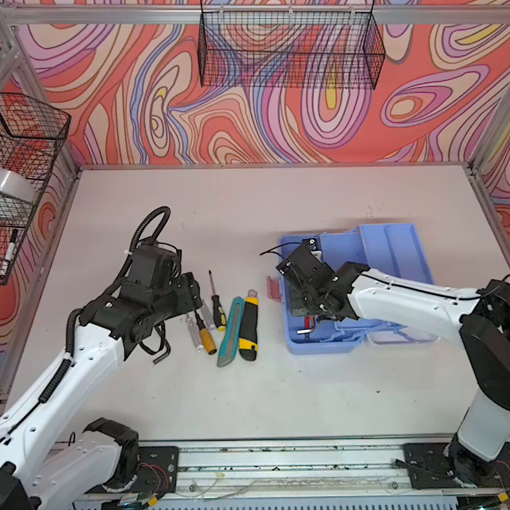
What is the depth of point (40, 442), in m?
0.435
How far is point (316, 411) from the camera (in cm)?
82.2
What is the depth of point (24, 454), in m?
0.413
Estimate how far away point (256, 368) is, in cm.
86.6
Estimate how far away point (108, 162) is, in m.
1.271
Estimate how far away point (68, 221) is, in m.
1.117
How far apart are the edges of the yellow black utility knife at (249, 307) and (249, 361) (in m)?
0.115
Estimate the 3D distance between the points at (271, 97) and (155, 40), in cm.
31.8
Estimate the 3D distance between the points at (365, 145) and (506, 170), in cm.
38.3
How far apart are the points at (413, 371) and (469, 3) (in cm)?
80.6
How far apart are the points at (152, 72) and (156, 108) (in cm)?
10.8
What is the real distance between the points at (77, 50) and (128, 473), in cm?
88.9
